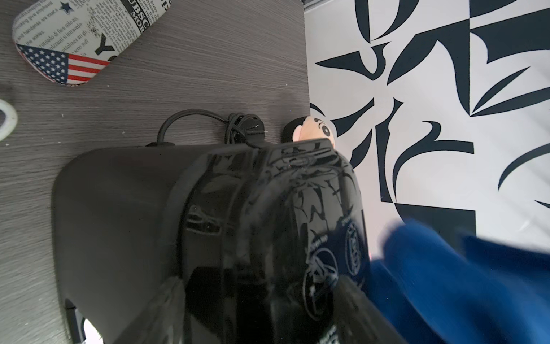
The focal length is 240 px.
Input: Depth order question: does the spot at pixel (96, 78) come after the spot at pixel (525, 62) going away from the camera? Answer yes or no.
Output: no
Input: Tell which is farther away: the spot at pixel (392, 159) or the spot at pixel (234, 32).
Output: spot at pixel (392, 159)
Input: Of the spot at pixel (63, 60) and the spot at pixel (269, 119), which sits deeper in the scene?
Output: spot at pixel (269, 119)
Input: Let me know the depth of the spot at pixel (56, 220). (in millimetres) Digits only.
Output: 198
